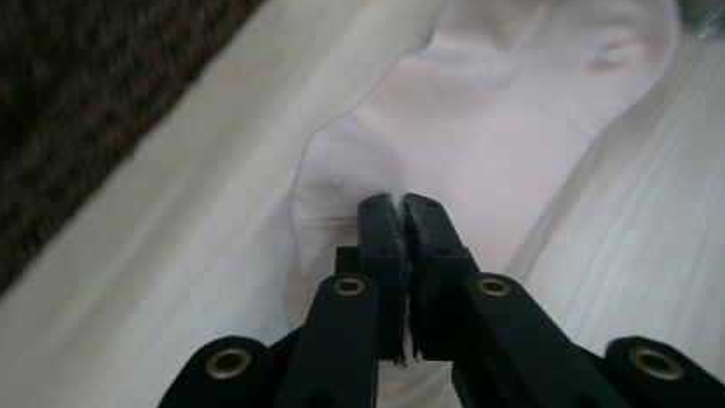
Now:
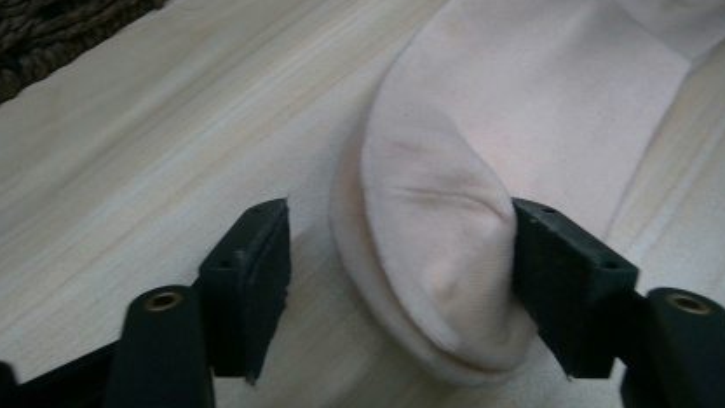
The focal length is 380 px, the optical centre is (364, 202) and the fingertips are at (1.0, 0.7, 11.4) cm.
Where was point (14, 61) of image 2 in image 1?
[34, 234]
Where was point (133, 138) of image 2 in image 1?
[133, 269]
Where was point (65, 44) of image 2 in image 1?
[66, 208]
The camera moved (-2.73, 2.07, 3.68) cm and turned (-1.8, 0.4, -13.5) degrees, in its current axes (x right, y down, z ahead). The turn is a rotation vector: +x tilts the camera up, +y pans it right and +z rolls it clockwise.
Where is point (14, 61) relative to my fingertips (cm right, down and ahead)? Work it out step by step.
Match in image 1: (34, 234)
Lens distortion: small
With the camera's turn undone = (34, 234) rotated by (1.8, -0.4, 13.5) degrees = (32, 144)
Disparity in y = 144 - 61 = 83 px
Pixels from centre = 144 - 202 = -58 px
Depth = (focal length × move down - pixels from centre × move ahead) / disparity = (380 × 2.07 - (-58) × 3.68) / 83 = (786.6 - (-213.44)) / 83 = 1000.04 / 83 = 12.0 cm
Right of the camera = (x - centre x) × depth / focal length = (14 - 364) × 12.0 / 380 = -11.1 cm
Down from the camera = (y - centre y) × depth / focal length = (61 - 202) × 12.0 / 380 = -4.5 cm
From the fingertips = (right, down, depth) - fingertips = (-11.1, -4.5, 12.0) - (1.0, 0.7, 11.4) = (-12.1, -5.2, 0.6) cm
Between the fingers? no
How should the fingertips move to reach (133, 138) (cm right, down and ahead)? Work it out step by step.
Match in image 1: (133, 269)
Lens distortion: small
With the camera's turn undone = (133, 269) rotated by (1.8, -0.4, 13.5) degrees = (122, 201)
Disparity in y = 201 - 138 = 63 px
Pixels from centre = 201 - 202 = -1 px
Depth = (focal length × move down - pixels from centre × move ahead) / disparity = (380 × 2.07 - (-1) × 3.68) / 63 = (786.6 - (-3.68)) / 63 = 790.28 / 63 = 12.5 cm
Right of the camera = (x - centre x) × depth / focal length = (133 - 364) × 12.5 / 380 = -7.6 cm
Down from the camera = (y - centre y) × depth / focal length = (138 - 202) × 12.5 / 380 = -2.1 cm
From the fingertips = (right, down, depth) - fingertips = (-7.6, -2.1, 12.5) - (1.0, 0.7, 11.4) = (-8.6, -2.8, 1.1) cm
Between the fingers? no
